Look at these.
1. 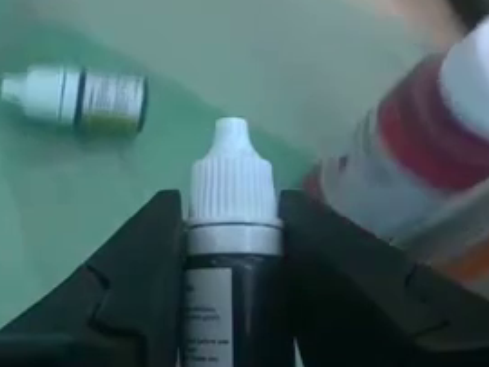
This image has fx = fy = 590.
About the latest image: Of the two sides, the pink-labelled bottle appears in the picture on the right.
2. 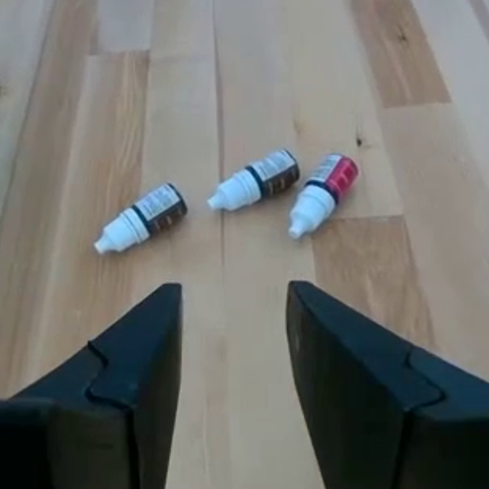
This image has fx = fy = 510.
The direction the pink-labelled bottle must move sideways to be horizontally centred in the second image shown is left.
